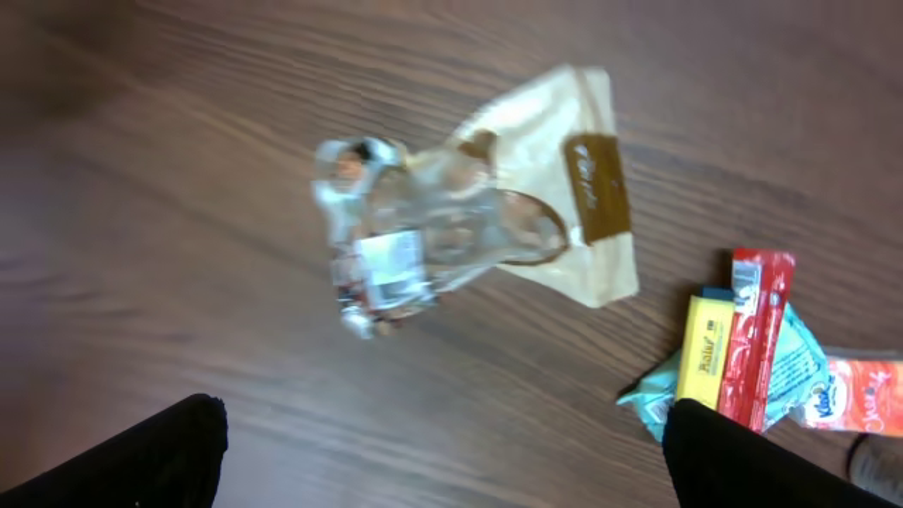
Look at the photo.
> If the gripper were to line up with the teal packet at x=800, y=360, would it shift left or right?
Confirmed: right.
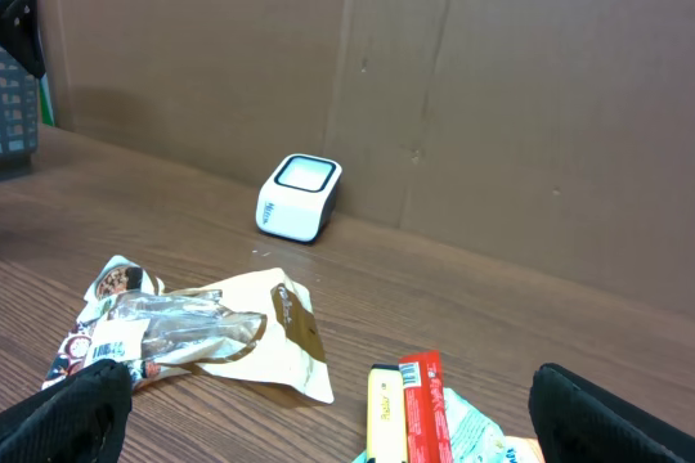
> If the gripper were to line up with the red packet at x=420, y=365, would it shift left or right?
Confirmed: right.
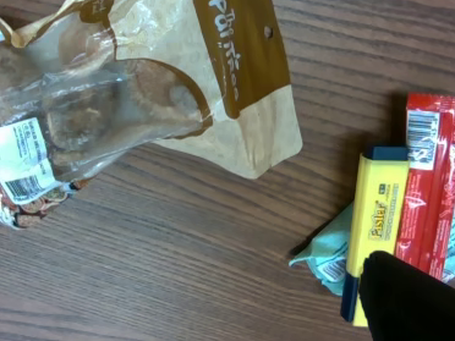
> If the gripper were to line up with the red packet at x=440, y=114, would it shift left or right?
Confirmed: right.
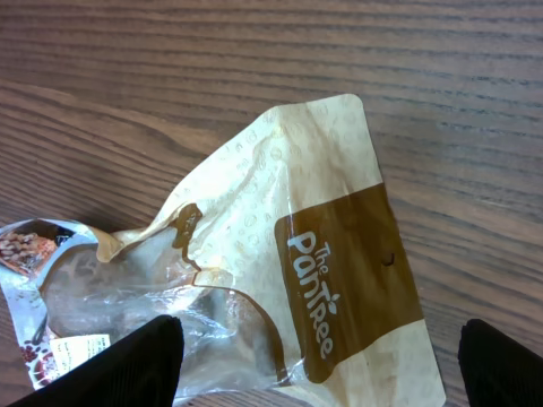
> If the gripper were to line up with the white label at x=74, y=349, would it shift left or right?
Confirmed: left.
